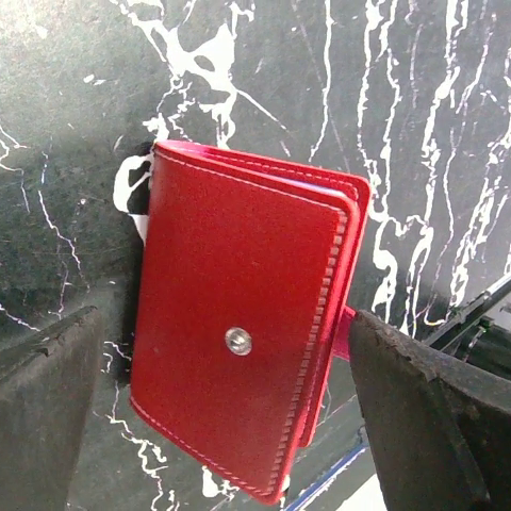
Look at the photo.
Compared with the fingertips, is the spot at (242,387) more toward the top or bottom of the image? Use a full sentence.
The spot at (242,387) is closer to the bottom edge than the fingertips.
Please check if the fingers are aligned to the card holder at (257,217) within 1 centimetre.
no
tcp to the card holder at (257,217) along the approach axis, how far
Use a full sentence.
Moving straight along its axis, the tool tip reaches the level of the card holder at (257,217) after 0.6 inches.
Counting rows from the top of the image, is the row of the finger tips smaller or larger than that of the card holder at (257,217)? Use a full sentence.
The row number is larger for the finger tips.
